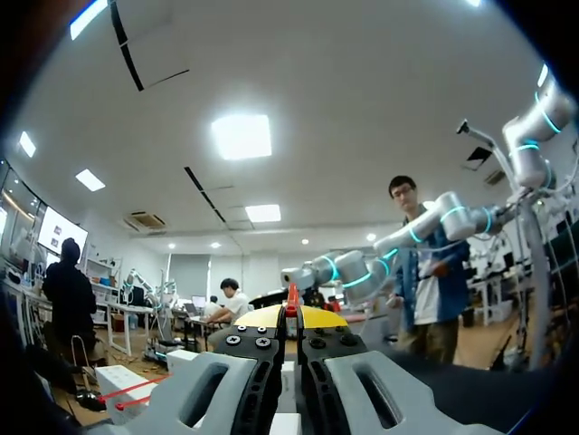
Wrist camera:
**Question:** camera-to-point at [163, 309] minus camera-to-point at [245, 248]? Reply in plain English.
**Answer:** Close to -9.5 ft.

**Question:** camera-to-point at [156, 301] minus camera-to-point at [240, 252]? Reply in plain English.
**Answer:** Close to -10.5 ft.

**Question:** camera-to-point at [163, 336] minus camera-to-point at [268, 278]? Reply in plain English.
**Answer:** Close to -10.7 ft.

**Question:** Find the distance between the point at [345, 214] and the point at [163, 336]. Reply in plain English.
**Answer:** They're about 12.7 ft apart.

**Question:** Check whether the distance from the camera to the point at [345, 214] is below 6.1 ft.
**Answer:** No

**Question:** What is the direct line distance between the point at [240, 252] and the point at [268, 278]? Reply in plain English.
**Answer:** Just about 3.6 ft.

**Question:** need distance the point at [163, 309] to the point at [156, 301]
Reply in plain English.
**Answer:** 0.6 ft

